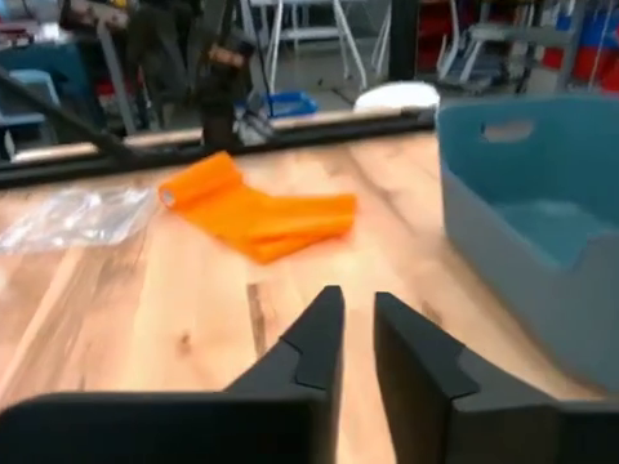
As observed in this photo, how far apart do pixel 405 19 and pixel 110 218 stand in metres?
3.99

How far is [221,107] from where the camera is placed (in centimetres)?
60.9

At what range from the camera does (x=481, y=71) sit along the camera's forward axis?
3.36 m

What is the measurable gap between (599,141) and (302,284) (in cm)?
31.9

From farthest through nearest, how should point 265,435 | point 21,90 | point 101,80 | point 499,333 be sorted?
point 101,80, point 21,90, point 499,333, point 265,435

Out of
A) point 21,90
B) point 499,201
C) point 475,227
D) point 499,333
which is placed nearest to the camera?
point 499,333

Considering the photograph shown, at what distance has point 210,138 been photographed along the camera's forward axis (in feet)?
2.06

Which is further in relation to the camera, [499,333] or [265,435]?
[499,333]

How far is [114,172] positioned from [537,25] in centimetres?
379.9

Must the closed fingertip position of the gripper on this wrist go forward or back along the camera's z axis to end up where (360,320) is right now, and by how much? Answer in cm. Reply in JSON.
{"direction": "forward", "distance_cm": 21.2}

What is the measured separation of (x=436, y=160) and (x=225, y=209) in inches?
12.02

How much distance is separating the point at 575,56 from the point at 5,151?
3593 millimetres

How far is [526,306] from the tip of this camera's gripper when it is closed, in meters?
0.23

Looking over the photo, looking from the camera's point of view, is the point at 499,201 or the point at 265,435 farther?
the point at 499,201

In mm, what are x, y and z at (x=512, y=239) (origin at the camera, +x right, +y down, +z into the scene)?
(137, 5, 278)

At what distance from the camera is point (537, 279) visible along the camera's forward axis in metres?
0.26

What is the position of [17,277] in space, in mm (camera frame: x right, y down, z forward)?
(-280, 44, 405)

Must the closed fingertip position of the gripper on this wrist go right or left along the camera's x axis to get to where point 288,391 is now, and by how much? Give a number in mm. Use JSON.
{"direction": "left", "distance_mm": 17}

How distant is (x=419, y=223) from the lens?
0.44 metres

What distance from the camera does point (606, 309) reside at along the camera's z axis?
21.8cm

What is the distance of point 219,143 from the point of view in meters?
0.64

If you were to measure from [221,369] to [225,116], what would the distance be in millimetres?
424

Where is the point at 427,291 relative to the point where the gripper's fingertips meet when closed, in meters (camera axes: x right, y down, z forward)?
(0.085, 0.031, 0.235)

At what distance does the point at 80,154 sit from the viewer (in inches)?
25.87

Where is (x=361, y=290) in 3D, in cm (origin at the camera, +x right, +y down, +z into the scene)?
(4.4, 4.9, 35.2)

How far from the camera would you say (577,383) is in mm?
257

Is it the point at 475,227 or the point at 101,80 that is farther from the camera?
the point at 101,80
